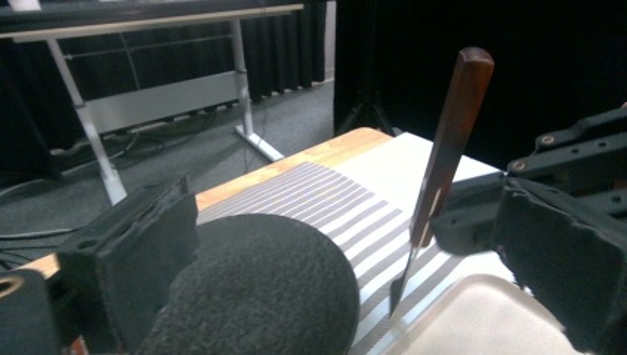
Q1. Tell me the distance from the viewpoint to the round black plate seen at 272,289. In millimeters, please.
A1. 302mm.

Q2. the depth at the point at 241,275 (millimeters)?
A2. 315mm.

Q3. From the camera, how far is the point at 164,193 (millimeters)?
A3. 81mm.

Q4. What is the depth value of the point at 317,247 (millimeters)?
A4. 332mm.

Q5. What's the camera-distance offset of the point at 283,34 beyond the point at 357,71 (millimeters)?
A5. 822mm.

